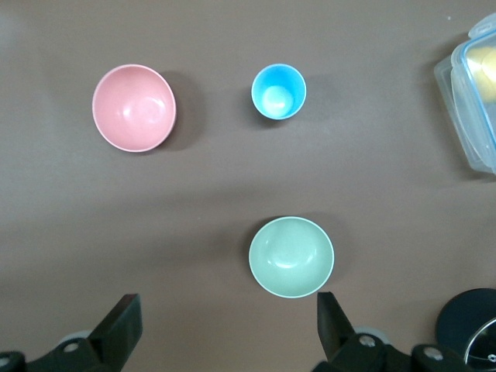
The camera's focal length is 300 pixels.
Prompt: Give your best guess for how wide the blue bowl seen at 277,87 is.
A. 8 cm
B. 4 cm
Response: A

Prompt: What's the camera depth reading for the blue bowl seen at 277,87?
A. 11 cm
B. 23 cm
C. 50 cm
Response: C

